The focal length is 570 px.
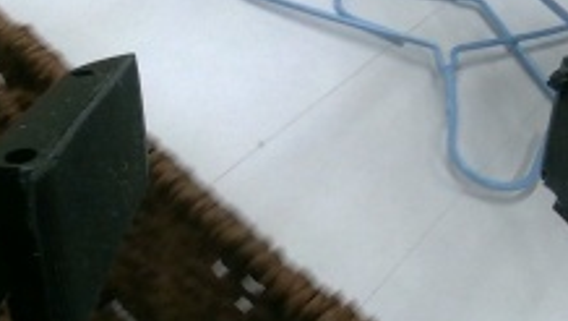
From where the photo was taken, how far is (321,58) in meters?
0.34

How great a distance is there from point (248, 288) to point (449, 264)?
15.1cm

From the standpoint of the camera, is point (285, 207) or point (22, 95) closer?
point (22, 95)

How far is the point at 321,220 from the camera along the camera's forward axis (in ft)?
0.88

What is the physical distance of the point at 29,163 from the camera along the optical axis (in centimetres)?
7.4

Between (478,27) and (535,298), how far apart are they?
189 mm

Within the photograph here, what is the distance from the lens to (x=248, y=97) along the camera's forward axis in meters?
0.31

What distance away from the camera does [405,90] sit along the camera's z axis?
32.4 centimetres

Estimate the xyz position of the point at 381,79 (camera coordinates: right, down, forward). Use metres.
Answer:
(0.058, -0.047, 0.328)

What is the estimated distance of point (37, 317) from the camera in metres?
0.08

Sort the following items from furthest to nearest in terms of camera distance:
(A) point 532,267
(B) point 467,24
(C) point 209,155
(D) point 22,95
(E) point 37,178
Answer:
(B) point 467,24 → (C) point 209,155 → (A) point 532,267 → (D) point 22,95 → (E) point 37,178

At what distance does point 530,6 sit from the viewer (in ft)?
1.25

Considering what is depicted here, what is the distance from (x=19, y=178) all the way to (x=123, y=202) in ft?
0.10

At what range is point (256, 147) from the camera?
0.29m

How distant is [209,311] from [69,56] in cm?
21.5

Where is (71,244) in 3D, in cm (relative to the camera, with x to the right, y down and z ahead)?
(-3.0, 1.2, 8.2)

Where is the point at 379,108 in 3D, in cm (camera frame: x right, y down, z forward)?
(5.4, -2.9, 31.4)

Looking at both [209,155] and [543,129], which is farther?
[543,129]

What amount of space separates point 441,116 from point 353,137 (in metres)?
0.06

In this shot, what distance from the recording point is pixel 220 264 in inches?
5.44

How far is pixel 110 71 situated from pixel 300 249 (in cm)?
17.2

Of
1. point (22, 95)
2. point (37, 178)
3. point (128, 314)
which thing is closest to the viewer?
point (37, 178)

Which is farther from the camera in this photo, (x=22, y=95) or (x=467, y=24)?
(x=467, y=24)
